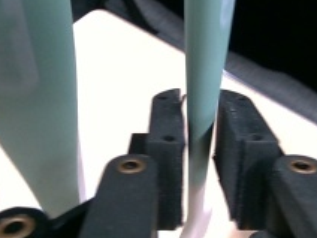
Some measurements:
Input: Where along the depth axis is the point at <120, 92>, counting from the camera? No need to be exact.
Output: 54 centimeters
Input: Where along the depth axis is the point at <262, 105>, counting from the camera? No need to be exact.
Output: 56 centimeters
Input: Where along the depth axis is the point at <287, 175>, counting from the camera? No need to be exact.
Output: 7 centimeters
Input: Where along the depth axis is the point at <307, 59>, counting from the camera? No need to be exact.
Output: 127 centimeters
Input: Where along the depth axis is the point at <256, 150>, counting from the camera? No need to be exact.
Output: 8 centimeters
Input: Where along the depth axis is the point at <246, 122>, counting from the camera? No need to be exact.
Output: 9 centimeters
